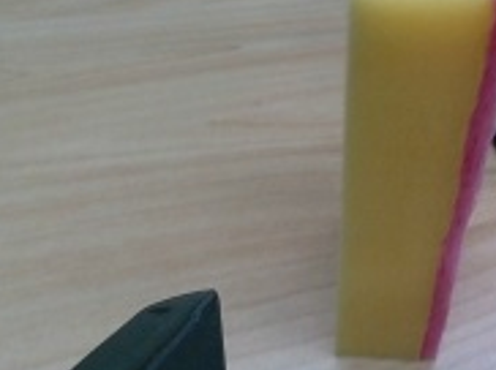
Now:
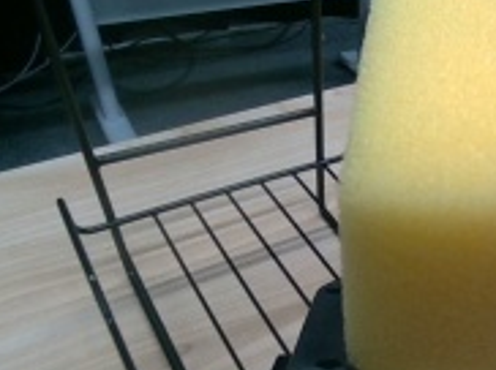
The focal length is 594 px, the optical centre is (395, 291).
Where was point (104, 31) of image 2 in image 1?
out of view
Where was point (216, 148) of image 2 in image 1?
out of view
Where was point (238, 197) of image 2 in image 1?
out of view
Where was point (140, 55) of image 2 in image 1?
out of view
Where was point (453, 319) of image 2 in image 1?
moved
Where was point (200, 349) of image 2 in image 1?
hidden
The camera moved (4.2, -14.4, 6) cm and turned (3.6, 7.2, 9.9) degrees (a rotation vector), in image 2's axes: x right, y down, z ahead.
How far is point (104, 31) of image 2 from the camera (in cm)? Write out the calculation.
Match in image 1: out of view, so can't triangulate
Depth ≈ 173.0 cm
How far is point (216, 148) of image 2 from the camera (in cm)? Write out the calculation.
Match in image 1: out of view, so can't triangulate
Depth ≈ 36.7 cm
